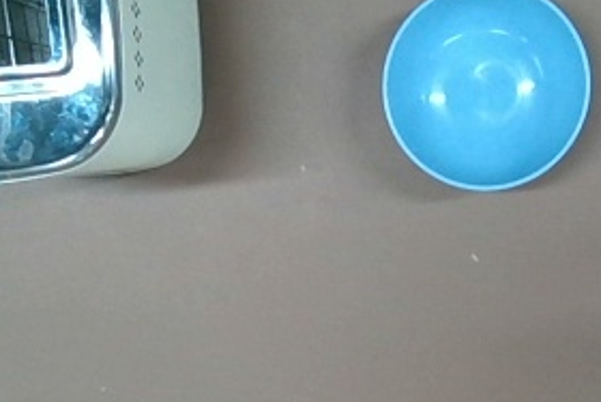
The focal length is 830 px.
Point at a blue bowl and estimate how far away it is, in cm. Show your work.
Position in the image: (488, 72)
Opposite edges: (383, 85), (589, 85)
Size in the image = 589 - 383 = 206 px
True size ≈ 13.9 cm
Distance from the camera = focal length × true size / size in the image = 830 × 13.9 / 206 = 56.0 cm
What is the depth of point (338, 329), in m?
0.619
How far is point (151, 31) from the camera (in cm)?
47.5
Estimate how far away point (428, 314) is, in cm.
61.6
